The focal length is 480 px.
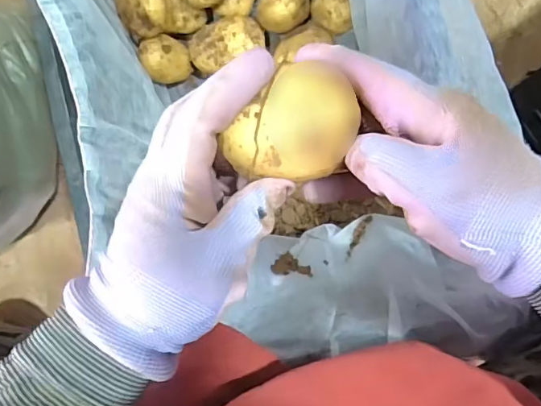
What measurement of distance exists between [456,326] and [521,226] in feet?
0.614

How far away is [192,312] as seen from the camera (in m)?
0.230

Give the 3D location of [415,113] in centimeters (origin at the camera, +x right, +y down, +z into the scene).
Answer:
(6.8, -4.1, 21.9)

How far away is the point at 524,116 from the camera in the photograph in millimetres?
573

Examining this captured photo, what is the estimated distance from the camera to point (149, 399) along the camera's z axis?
0.303 meters

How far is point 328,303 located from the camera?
1.475 feet

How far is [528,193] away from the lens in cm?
19.8

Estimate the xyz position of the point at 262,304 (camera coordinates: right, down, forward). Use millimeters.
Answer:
(-8, 107, 507)

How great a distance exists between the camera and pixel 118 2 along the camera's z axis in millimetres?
576

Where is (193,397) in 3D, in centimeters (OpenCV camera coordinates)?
(-5.0, 12.8, 32.1)

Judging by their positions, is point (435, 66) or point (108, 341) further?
point (435, 66)

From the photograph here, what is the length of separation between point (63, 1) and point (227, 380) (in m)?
0.351

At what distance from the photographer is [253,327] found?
460mm

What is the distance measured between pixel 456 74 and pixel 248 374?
27.8 cm

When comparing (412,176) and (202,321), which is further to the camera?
(202,321)

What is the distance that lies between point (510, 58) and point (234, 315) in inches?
19.68

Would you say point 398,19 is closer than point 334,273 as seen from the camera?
Yes

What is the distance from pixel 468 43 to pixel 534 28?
0.329 m

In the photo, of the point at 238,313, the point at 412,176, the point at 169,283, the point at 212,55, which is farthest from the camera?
the point at 212,55

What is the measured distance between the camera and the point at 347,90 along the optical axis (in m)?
0.238

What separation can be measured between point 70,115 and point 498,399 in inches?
15.27

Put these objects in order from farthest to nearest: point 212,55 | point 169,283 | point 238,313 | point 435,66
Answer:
point 212,55 > point 238,313 > point 435,66 > point 169,283

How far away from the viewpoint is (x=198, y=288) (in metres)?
0.227
